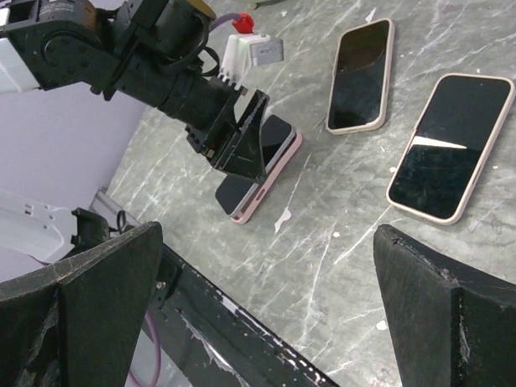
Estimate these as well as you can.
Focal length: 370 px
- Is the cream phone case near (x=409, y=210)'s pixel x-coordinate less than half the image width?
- no
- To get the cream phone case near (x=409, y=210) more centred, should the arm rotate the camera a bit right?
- yes
